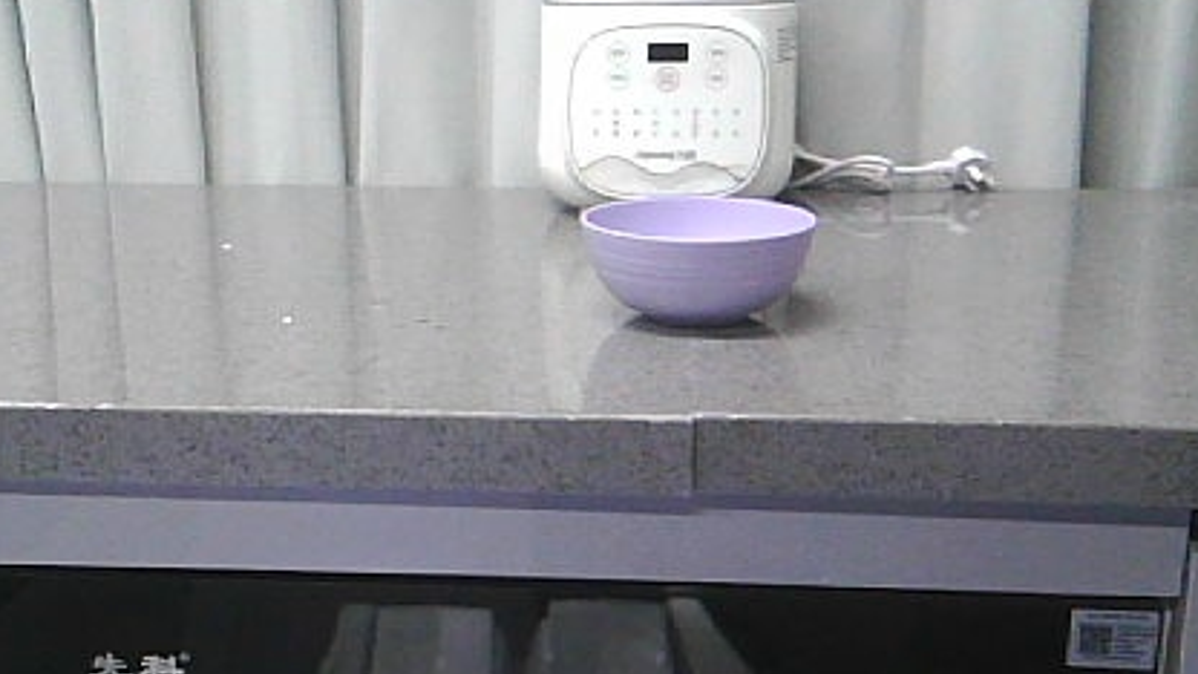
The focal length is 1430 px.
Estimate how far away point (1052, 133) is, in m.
1.232
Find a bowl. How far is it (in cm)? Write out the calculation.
Position in the image: (695, 260)
Endpoints: (591, 260), (804, 260)
Span in the image = 804 − 591 = 213 px
Actual span ≈ 11.7 cm
Depth = focal length × actual span / span in the image = 1430 × 11.7 / 213 = 78.5 cm
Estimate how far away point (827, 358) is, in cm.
74.7
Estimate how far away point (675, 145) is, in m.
1.078
